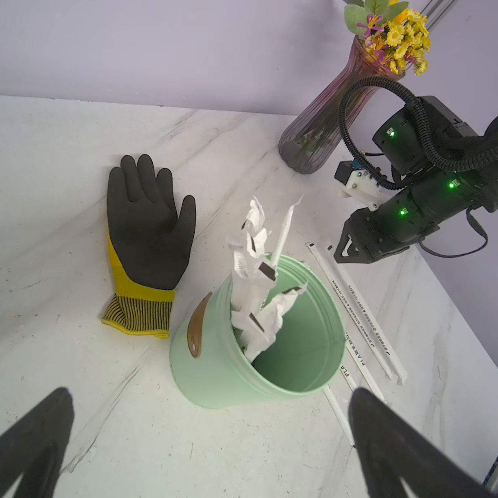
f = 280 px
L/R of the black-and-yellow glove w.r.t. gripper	left
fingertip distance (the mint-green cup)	5.5 inches
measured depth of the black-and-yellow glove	14.1 inches
